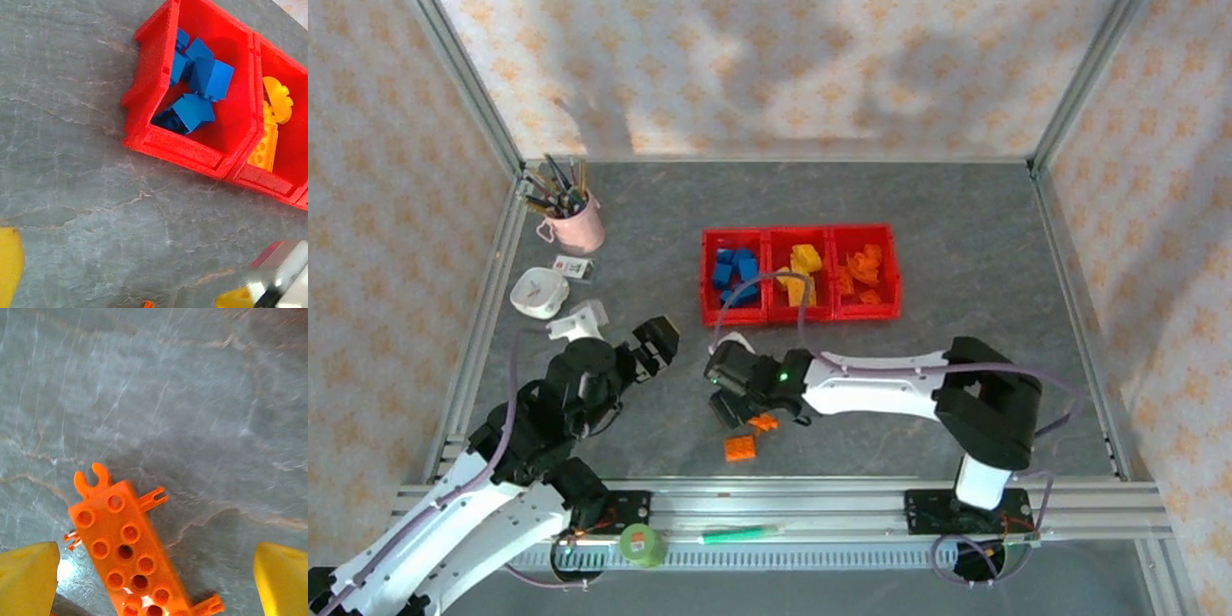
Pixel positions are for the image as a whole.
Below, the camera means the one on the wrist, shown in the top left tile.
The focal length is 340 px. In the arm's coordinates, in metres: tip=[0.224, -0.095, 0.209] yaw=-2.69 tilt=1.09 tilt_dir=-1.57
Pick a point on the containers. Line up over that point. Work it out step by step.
Containers: at (177, 147)
Where the gripper would land: (3, 270)
Gap right in the picture: about 0.123 m
Gap up in the picture: about 0.111 m
Picture right, in the arm's axes = (cos(yaw), sin(yaw)) = (cos(-2.69), sin(-2.69)) = (-0.900, -0.436)
Picture up, in the arm's axes = (-sin(yaw), cos(yaw)) = (0.436, -0.900)
Move = gap right * picture right + gap up * picture up = 0.123 * (-0.900, -0.436) + 0.111 * (0.436, -0.900) = (-0.062, -0.154) m
Target = tip + move = (0.224, -0.095) + (-0.062, -0.154) = (0.162, -0.249) m
Length of the move = sqrt((-0.062)^2 + (-0.154)^2) = 0.166 m
Lined up before moving (within 0.02 m)? 0.166 >= 0.02, so no
